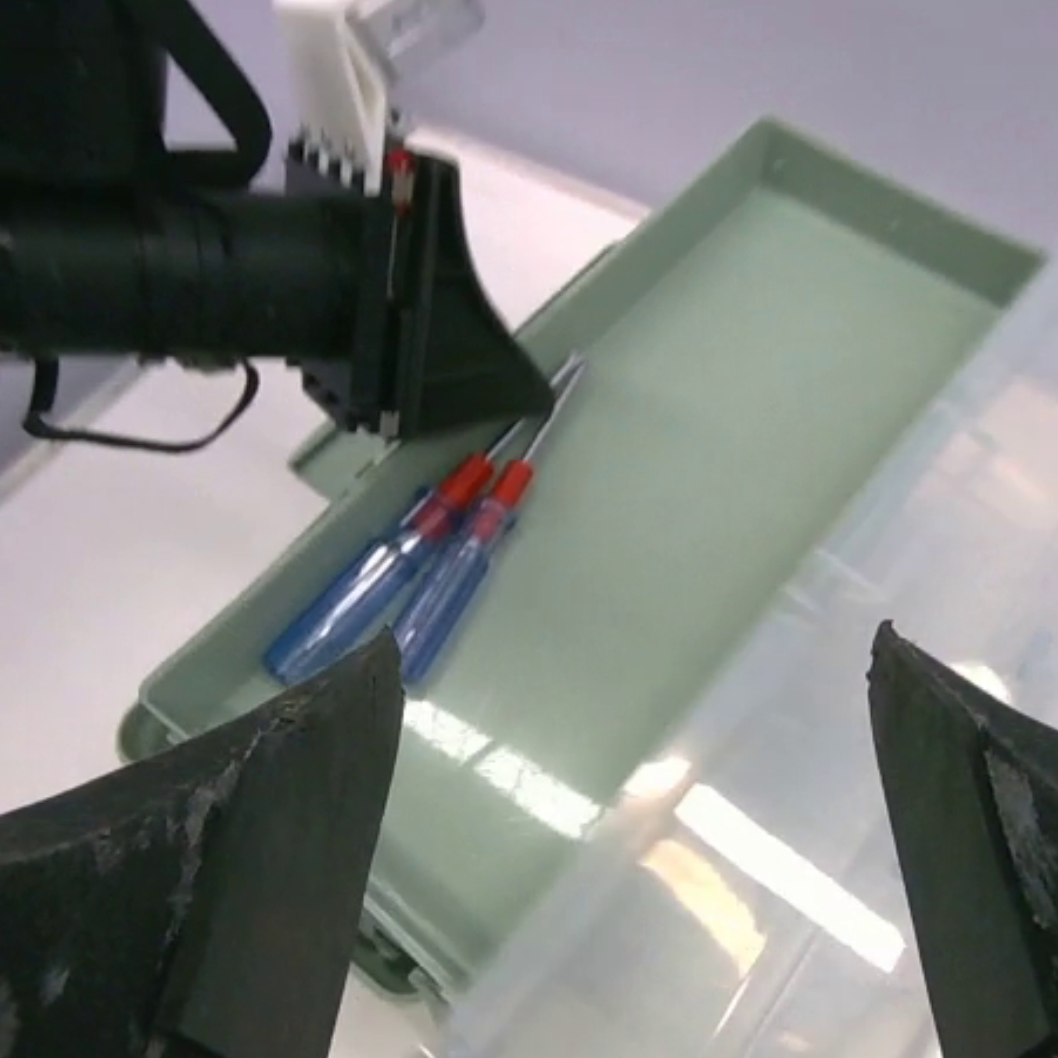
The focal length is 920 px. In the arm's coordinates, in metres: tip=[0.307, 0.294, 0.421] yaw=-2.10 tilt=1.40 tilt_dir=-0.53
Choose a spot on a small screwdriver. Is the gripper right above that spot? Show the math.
Small screwdriver: at (348, 606)
Going straight down, the gripper lands at: (649, 882)
Gap right in the picture: about -0.114 m
Gap up in the picture: about 0.099 m
Picture right, in the arm's axes = (cos(yaw), sin(yaw)) = (cos(-2.10), sin(-2.10)) = (-0.505, -0.863)
Picture up, in the arm's axes = (-sin(yaw), cos(yaw)) = (0.863, -0.505)
Move = gap right * picture right + gap up * picture up = -0.114 * (-0.505, -0.863) + 0.099 * (0.863, -0.505) = (0.143, 0.048) m
Target = tip + move = (0.307, 0.294) + (0.143, 0.048) = (0.450, 0.342) m
Distance to move = sqrt(0.143^2 + 0.048^2) = 0.151 m
Lined up (within 0.02 m)? 0.151 >= 0.02, so no
